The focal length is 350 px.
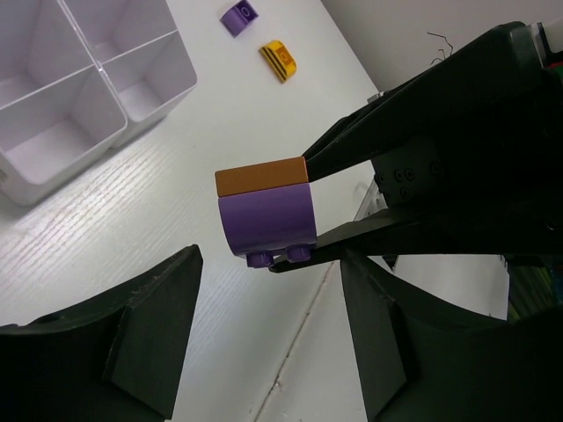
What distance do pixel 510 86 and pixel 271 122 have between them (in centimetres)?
42.5

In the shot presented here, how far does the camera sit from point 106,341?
72 millimetres

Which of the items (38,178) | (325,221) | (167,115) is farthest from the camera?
(325,221)

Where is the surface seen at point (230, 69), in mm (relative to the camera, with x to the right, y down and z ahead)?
(-77, -201, 484)

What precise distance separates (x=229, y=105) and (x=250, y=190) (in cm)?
37.9

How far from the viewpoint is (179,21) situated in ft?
1.459

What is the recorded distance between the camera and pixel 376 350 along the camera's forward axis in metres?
0.094

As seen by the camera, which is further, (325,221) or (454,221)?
(325,221)

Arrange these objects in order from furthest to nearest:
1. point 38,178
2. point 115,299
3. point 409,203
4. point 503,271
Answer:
point 503,271, point 38,178, point 409,203, point 115,299

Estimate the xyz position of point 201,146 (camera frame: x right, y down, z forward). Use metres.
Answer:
(-0.103, -0.079, 0.421)

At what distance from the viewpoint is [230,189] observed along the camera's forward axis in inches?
4.65

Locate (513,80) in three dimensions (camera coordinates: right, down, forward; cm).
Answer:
(7.1, -4.1, 10.7)

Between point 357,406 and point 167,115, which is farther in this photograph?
point 357,406

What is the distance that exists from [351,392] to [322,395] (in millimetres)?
60

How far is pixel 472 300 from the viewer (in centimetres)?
81.7

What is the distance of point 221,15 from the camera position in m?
0.498

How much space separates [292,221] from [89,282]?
265mm

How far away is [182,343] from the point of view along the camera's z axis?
124 millimetres

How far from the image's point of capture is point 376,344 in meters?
0.094

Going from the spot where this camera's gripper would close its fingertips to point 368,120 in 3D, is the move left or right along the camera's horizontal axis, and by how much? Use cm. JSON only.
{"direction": "right", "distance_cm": 4.0}

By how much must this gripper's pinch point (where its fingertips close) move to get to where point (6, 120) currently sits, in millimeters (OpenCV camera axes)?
(-187, -82, 89)

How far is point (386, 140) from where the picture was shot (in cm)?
13.7

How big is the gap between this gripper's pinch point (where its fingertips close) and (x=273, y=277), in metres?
0.304

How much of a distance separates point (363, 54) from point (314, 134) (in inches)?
13.29

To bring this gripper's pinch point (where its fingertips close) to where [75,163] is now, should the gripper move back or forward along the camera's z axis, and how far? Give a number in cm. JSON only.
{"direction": "forward", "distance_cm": 11.8}

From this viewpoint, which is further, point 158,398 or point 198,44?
point 198,44

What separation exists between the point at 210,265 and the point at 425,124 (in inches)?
12.21
